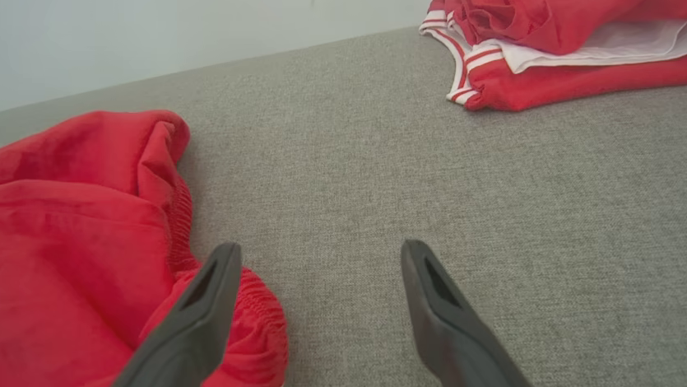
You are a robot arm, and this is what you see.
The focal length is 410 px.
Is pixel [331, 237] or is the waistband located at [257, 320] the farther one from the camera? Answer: Pixel [331, 237]
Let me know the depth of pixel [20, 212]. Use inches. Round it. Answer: Roughly 7 inches
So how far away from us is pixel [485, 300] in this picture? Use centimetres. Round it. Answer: Roughly 15 centimetres
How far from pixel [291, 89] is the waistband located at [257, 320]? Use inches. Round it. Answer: Roughly 8 inches
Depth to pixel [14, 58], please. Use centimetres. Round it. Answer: Roughly 55 centimetres
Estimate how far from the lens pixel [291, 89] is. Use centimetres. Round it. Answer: Roughly 30 centimetres
